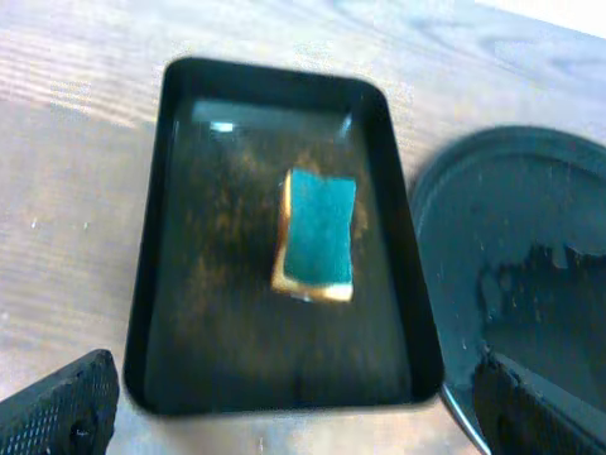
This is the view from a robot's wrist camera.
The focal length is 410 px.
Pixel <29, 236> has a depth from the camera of 26.8 cm.
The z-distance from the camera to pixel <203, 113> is 34.9 cm.
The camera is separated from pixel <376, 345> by 28.4 cm.
